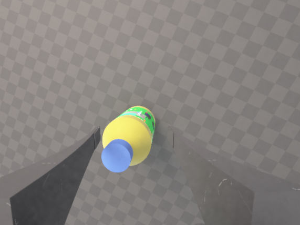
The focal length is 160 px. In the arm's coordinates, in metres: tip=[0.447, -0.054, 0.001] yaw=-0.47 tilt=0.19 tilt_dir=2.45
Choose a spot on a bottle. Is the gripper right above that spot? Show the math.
Bottle: at (128, 139)
Spot straight below the gripper: (139, 123)
Gap right in the picture ≈ -0.008 m
Gap up in the picture ≈ -0.012 m
Picture right, in the arm's axes = (cos(yaw), sin(yaw)) = (cos(-0.47), sin(-0.47)) = (0.892, -0.453)
Picture up, in the arm's axes = (-sin(yaw), cos(yaw)) = (0.453, 0.892)
Move = gap right * picture right + gap up * picture up = -0.008 * (0.892, -0.453) + (-0.012) * (0.453, 0.892) = (-0.013, -0.007) m
New position = tip + move = (0.447, -0.054) + (-0.013, -0.007) = (0.434, -0.061) m
Distance to move = sqrt((-0.013)^2 + (-0.007)^2) = 0.015 m
Lined up (within 0.02 m)? 0.015 < 0.02, so yes
